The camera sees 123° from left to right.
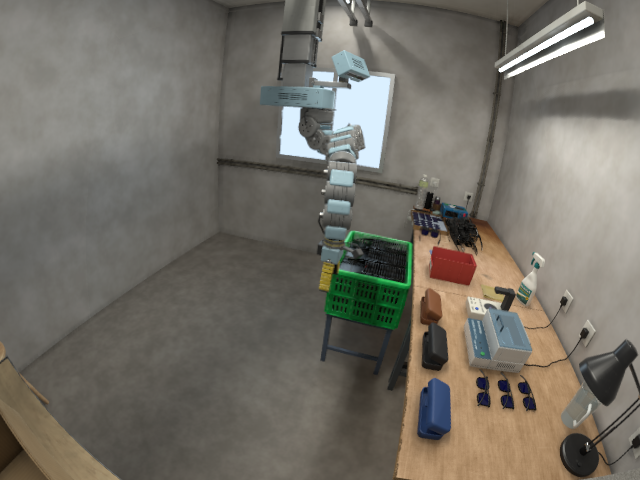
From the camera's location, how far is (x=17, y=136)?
3.328ft

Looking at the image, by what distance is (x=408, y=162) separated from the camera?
2.644 m

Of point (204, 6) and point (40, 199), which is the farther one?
point (204, 6)

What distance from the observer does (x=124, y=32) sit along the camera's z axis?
58.83 inches

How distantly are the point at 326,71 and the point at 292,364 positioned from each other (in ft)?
8.205

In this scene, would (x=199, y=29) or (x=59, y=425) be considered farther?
(x=199, y=29)

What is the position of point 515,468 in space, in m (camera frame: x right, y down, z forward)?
(0.537, 0.628, 0.519)

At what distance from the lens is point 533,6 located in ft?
4.394

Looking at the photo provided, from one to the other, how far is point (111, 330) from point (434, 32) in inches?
143.73

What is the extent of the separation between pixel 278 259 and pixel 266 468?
2163mm

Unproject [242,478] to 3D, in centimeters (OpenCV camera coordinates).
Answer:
(-36.4, 112.1, 105.2)

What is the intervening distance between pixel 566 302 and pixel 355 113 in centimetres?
230.4

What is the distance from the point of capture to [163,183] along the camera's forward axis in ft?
8.047

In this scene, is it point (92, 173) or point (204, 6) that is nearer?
point (92, 173)

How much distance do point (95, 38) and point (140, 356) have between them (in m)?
2.209

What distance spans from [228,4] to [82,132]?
2.079m

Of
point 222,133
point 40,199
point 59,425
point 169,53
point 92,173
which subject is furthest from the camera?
point 222,133

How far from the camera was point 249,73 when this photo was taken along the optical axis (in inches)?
107.60

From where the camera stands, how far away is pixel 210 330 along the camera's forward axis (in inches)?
78.41

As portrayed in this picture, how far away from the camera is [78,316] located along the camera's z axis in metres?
1.706

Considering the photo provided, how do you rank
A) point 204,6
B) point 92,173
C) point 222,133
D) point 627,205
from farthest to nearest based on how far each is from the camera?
point 222,133 > point 204,6 > point 92,173 > point 627,205

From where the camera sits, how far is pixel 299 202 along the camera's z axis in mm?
3122

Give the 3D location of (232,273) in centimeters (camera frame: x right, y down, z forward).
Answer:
(-83.1, 31.8, 273.6)
